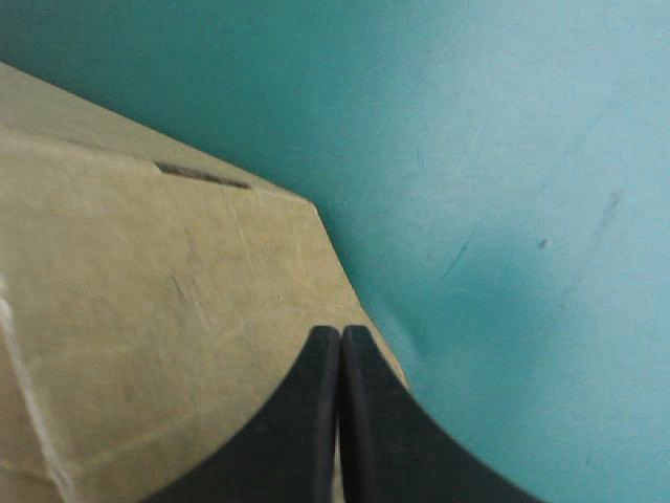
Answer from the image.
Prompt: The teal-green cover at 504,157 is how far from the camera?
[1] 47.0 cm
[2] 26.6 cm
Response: [2]

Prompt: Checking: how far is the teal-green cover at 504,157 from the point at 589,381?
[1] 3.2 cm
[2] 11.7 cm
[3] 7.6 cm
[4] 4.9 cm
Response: [2]

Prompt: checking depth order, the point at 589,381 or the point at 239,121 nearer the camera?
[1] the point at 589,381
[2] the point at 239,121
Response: [1]

